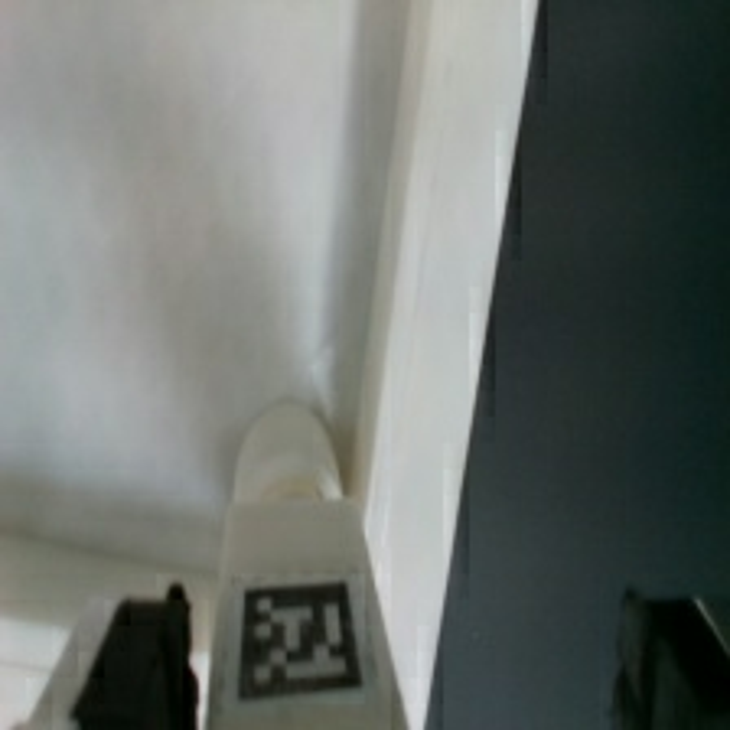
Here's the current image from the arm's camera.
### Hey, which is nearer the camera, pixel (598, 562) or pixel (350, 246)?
Of pixel (350, 246) and pixel (598, 562), the one nearer the lens is pixel (350, 246).

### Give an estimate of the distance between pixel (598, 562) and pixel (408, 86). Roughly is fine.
Between pixel (598, 562) and pixel (408, 86), the distance is 0.12 meters.

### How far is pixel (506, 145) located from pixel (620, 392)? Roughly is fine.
As the crow flies, pixel (506, 145) to pixel (620, 392) is 0.08 meters.

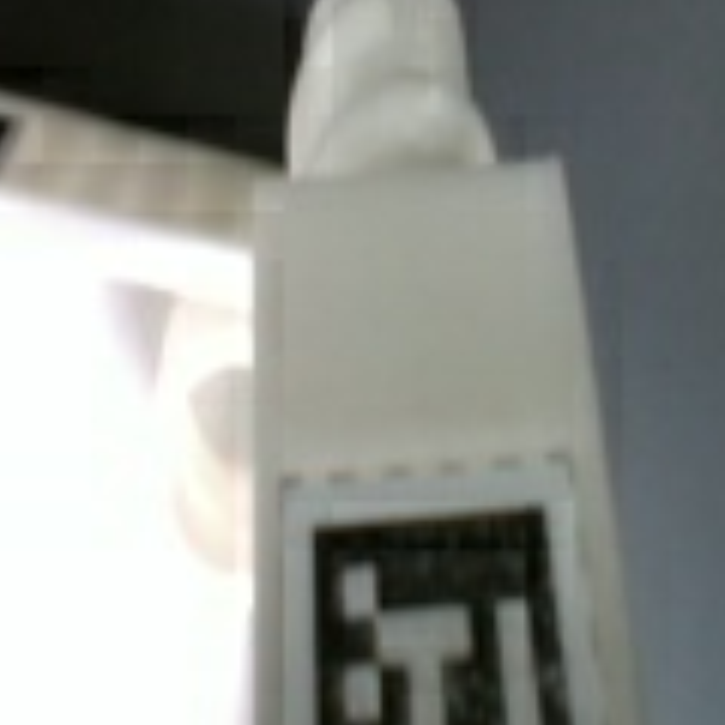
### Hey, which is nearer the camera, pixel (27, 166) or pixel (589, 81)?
Of pixel (589, 81) and pixel (27, 166), the one nearer the lens is pixel (27, 166).

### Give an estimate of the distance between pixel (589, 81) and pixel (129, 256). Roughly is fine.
Between pixel (589, 81) and pixel (129, 256), the distance is 0.10 meters.

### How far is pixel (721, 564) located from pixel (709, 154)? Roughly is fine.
As the crow flies, pixel (721, 564) to pixel (709, 154) is 0.06 meters.

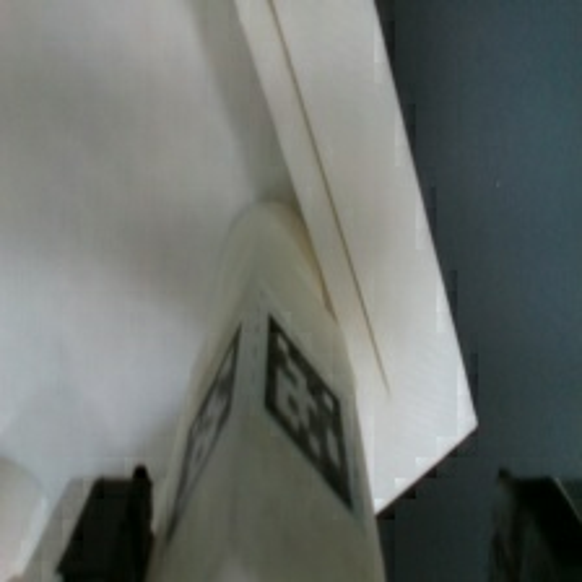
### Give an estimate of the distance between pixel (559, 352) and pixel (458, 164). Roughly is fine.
Between pixel (559, 352) and pixel (458, 164), the distance is 0.06 meters.

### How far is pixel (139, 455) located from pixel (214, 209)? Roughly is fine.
As the crow flies, pixel (139, 455) to pixel (214, 209) is 0.05 meters.

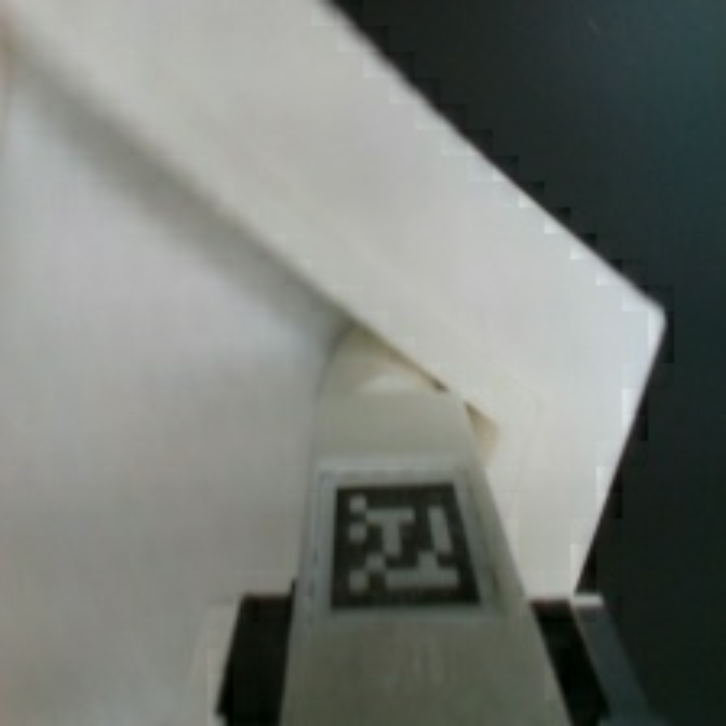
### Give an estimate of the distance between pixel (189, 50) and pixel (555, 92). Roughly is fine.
Between pixel (189, 50) and pixel (555, 92), the distance is 0.09 meters.

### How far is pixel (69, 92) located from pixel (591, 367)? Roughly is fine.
As the crow flies, pixel (69, 92) to pixel (591, 367) is 0.12 meters.

